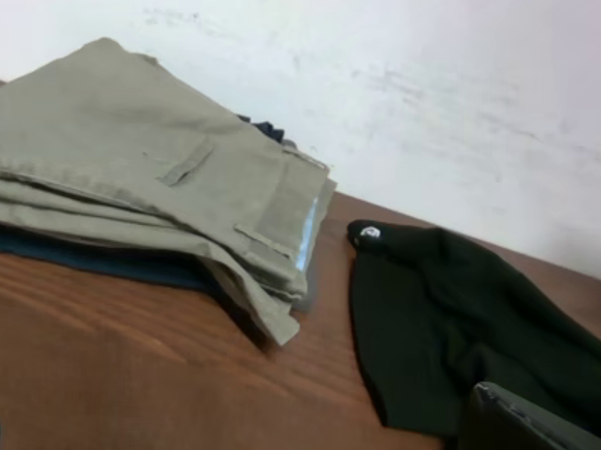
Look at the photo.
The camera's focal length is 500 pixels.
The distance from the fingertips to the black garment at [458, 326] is 377 mm.
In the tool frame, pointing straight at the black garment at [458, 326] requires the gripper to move down.
